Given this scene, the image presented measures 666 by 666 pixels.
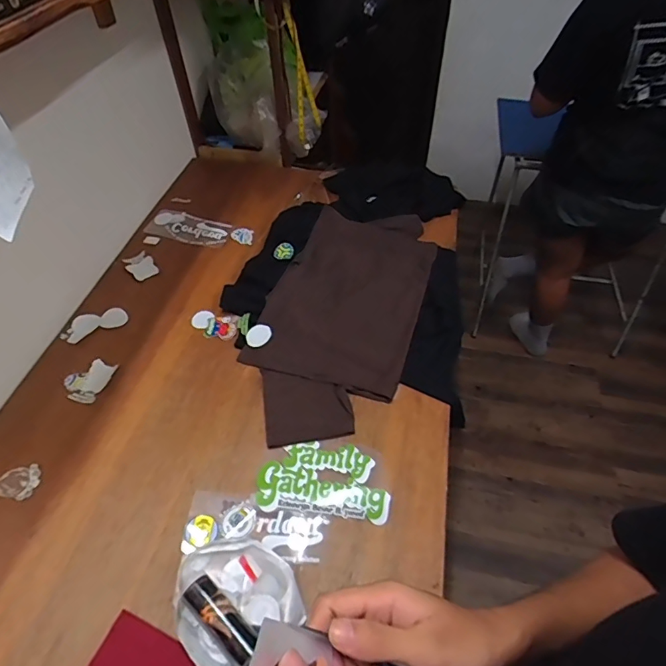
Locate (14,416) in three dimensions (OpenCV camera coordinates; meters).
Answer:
(-0.663, 0.173, 0.982)

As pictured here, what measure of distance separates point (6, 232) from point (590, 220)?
150.7 cm

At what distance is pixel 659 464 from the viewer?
179.4 cm

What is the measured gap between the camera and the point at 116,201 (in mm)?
1265

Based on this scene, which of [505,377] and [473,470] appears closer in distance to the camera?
[473,470]

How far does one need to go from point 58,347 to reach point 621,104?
1.55 metres

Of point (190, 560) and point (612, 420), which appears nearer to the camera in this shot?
point (190, 560)

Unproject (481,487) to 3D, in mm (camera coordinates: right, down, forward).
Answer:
(533, 552, 1672)

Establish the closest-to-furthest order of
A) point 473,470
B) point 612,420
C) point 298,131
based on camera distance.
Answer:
point 298,131
point 473,470
point 612,420

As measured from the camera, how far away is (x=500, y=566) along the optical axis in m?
1.50

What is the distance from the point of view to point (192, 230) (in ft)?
4.38

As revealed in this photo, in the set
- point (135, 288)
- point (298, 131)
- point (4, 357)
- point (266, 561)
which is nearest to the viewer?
point (266, 561)

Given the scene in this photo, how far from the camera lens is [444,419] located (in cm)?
94.5

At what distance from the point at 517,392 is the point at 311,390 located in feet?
4.05

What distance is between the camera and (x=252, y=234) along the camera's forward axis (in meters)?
1.33

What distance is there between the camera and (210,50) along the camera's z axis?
1.57 m

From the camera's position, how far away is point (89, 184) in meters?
1.20

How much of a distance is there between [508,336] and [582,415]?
455mm

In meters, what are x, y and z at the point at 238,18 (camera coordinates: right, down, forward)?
(-0.333, -1.113, 1.633)

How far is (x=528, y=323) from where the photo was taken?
1.98 meters

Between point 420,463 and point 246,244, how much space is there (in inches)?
29.99

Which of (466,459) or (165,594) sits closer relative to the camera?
(165,594)

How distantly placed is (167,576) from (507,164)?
1.65 m
